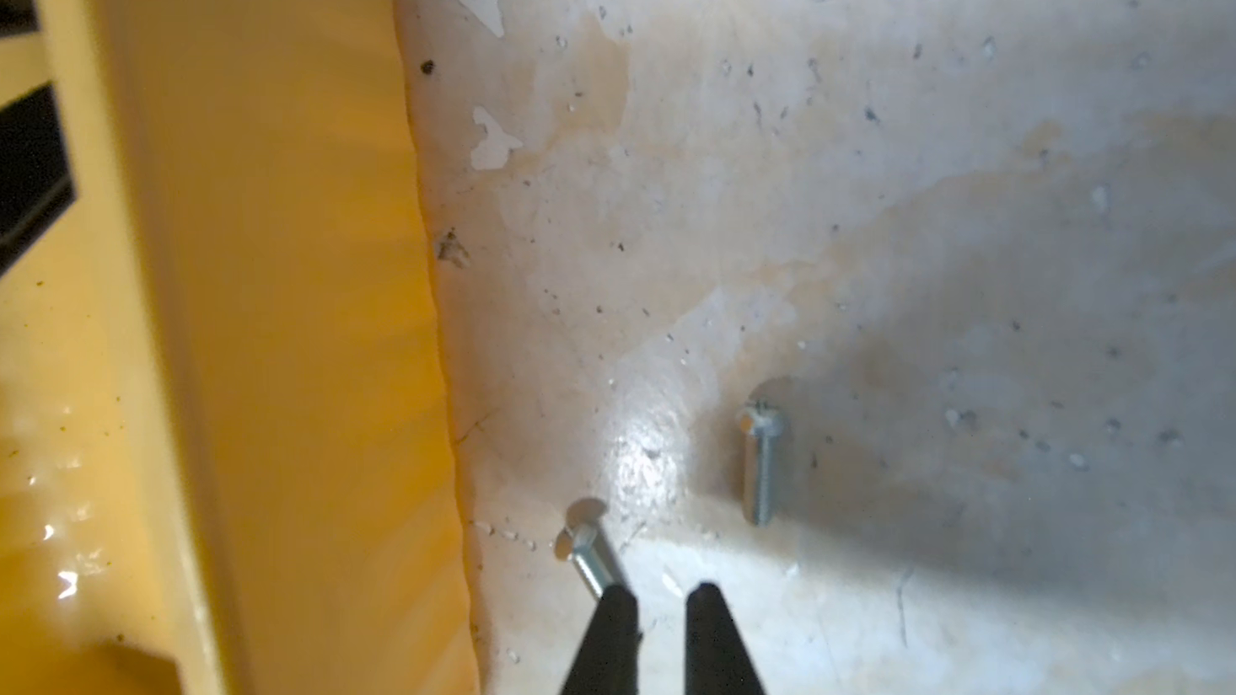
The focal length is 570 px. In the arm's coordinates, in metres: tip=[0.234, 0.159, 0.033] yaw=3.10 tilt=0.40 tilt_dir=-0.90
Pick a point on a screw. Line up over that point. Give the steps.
Screw: pixel (763, 422)
Spot straight below the gripper: (664, 534)
Error right in the picture ≈ 0.019 m
Error up in the picture ≈ 0.027 m
Picture right, in the arm's axes = (cos(yaw), sin(yaw)) = (cos(3.10), sin(3.10)) = (-0.999, 0.042)
Picture up, in the arm's axes = (-sin(yaw), cos(yaw)) = (-0.042, -0.999)
Move = error right × picture right + error up × picture up = 0.019 × (-0.999, 0.042) + 0.027 × (-0.042, -0.999) = (-0.020, -0.026) m
Goal = tip + move = (0.234, 0.159) + (-0.020, -0.026) = (0.214, 0.133) m
Length of the move = √((-0.020)² + (-0.026)²) = 0.033 m
Lined up to begin with (within 0.02 m)? 0.033 ≥ 0.02, so no
